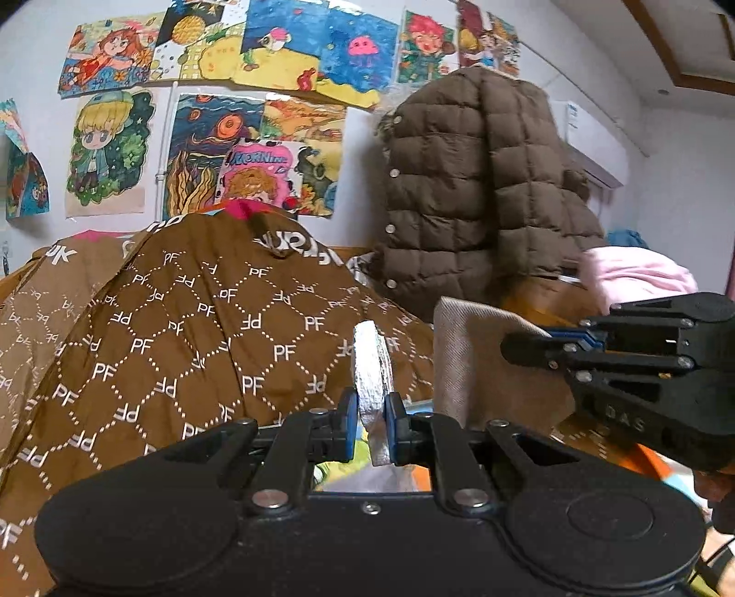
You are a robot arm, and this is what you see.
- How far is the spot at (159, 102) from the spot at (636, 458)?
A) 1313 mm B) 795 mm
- A) 1313 mm
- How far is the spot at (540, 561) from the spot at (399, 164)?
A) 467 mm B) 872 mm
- B) 872 mm
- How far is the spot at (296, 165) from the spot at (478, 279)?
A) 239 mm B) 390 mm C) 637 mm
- C) 637 mm
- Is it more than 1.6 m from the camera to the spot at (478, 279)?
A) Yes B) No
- B) No
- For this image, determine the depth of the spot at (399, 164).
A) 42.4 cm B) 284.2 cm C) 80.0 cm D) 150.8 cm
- C) 80.0 cm
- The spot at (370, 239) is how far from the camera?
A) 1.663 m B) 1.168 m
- B) 1.168 m
